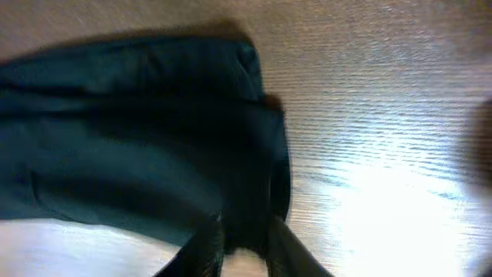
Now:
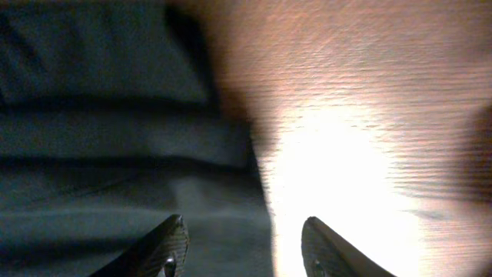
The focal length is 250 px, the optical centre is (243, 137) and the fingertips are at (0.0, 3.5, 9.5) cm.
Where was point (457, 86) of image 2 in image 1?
[463, 80]
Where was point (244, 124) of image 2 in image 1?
[281, 112]
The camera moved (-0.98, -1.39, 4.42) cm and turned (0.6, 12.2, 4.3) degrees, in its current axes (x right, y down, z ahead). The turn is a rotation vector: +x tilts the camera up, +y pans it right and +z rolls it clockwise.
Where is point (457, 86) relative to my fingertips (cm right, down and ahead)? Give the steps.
Match in image 1: (463, 80)
Lens distortion: small
Corrected for the turn = (463, 80) rotated by (-0.6, -12.2, -4.3) degrees = (378, 78)
Disparity in x = 378 - 457 = -79 px
Pixels from centre = 378 - 243 = 135 px
Depth = (focal length * move right - pixels from centre * move ahead) / disparity = (250 * (-0.98) - 135 * 4.42) / (-79) = (-245 - 596.7) / (-79) = -841.7 / (-79) = 10.7 cm
Right of the camera = (x - centre x) * depth / focal length = (457 - 243) * 10.7 / 250 = 9.2 cm
Down from the camera = (y - centre y) * depth / focal length = (86 - 137) * 10.7 / 250 = -2.2 cm
From the fingertips = (right, down, depth) - fingertips = (9.2, -2.2, 10.7) - (0.0, 3.5, 9.5) = (9.2, -5.7, 1.2) cm
Would the fingertips close on that exact spot? no
